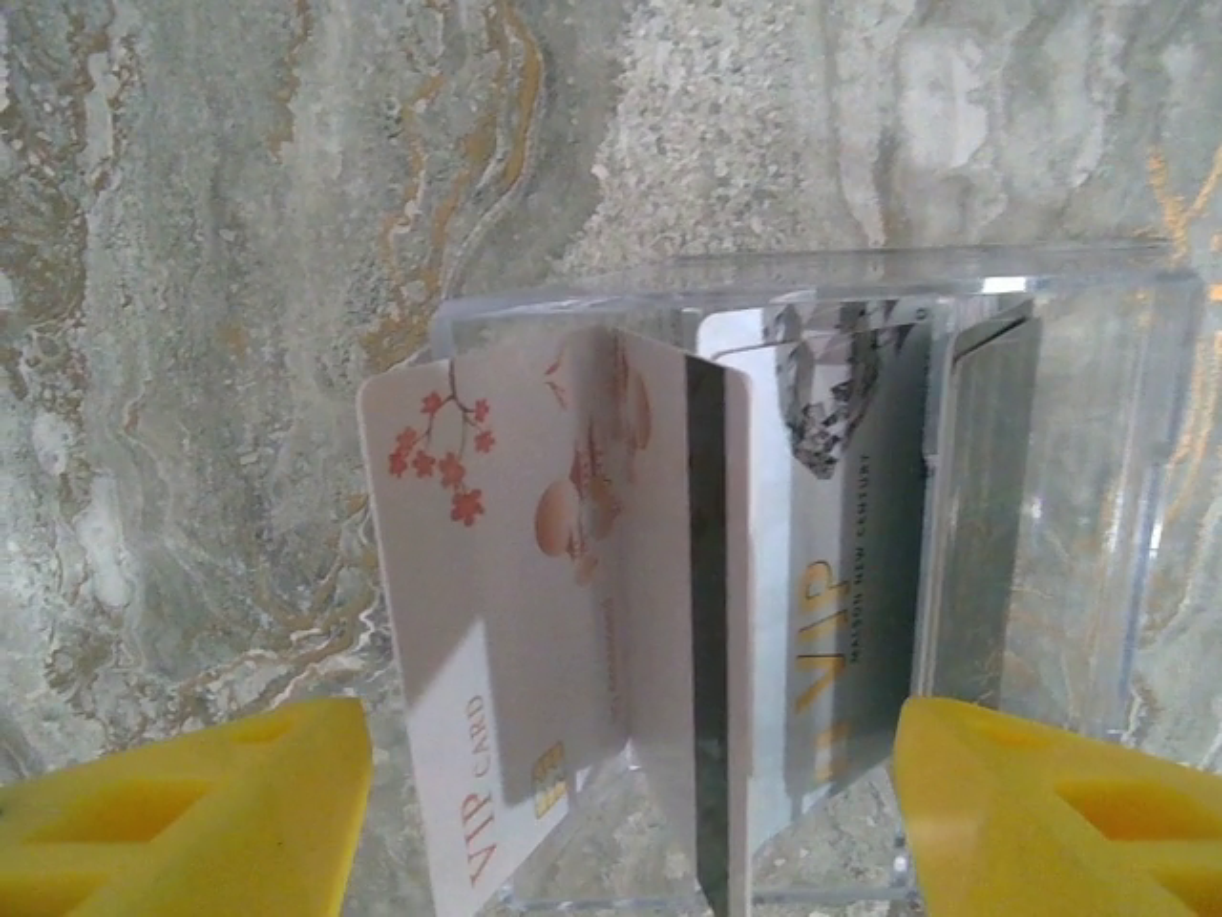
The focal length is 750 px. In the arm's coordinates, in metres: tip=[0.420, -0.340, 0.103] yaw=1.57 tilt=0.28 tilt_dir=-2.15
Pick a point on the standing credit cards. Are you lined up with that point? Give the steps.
Standing credit cards: pixel (552, 612)
Going straight down, the gripper lands at: (713, 515)
Gap right in the image ≈ -0.018 m
Gap up in the image ≈ 0.004 m
Image right, in the arm's axes = (cos(yaw), sin(yaw)) = (cos(1.57), sin(1.57)) = (0.001, 1.000)
Image up, in the arm's axes = (-sin(yaw), cos(yaw)) = (-1.000, 0.001)
Move = gap right × image right + gap up × image up = -0.018 × (0.001, 1.000) + 0.004 × (-1.000, 0.001) = (-0.004, -0.018) m
New position = tip + move = (0.420, -0.340) + (-0.004, -0.018) = (0.416, -0.358) m
Distance to move = √((-0.004)² + (-0.018)²) = 0.018 m
Lined up (within 0.02 m)? 0.018 < 0.02, so yes
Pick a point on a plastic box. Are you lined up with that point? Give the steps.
Plastic box: pixel (1148, 438)
Going straight down, the gripper lands at: (713, 515)
Gap right in the image ≈ 0.084 m
Gap up in the image ≈ 0.021 m
Image right, in the arm's axes = (cos(yaw), sin(yaw)) = (cos(1.57), sin(1.57)) = (0.001, 1.000)
Image up, in the arm's axes = (-sin(yaw), cos(yaw)) = (-1.000, 0.001)
Move = gap right × image right + gap up × image up = 0.084 × (0.001, 1.000) + 0.021 × (-1.000, 0.001) = (-0.021, 0.084) m
New position = tip + move = (0.420, -0.340) + (-0.021, 0.084) = (0.399, -0.256) m
Distance to move = √((-0.021)² + 0.084²) = 0.087 m
Lined up (within 0.02 m)? 0.087 ≥ 0.02, so no
